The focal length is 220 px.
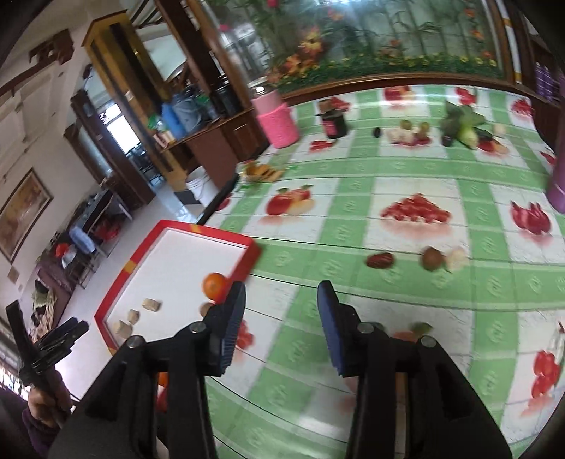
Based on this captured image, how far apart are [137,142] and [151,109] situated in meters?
2.614

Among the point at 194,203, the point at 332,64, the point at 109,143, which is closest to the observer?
the point at 332,64

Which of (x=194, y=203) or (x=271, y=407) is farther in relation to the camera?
(x=194, y=203)

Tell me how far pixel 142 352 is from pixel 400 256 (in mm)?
236

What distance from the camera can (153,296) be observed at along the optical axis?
0.305m

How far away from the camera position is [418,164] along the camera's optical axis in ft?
0.951

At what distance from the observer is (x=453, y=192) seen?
0.740 ft

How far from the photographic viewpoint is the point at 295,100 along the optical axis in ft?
3.811

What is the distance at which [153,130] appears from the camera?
1.617 meters

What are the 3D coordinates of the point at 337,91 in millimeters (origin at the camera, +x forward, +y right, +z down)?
(1008, 325, -799)

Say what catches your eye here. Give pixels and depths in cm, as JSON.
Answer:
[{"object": "tablecloth", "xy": [353, 212], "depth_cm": 28.0}]

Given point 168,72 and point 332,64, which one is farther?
point 168,72

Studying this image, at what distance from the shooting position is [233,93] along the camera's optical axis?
4.069ft

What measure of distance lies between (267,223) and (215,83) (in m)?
1.502

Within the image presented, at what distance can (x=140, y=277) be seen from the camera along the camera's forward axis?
350mm

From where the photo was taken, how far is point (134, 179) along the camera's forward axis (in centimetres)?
299.1

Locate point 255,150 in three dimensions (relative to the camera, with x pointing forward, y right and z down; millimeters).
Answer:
(568, -67, -226)

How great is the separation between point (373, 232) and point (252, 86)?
1.365 ft
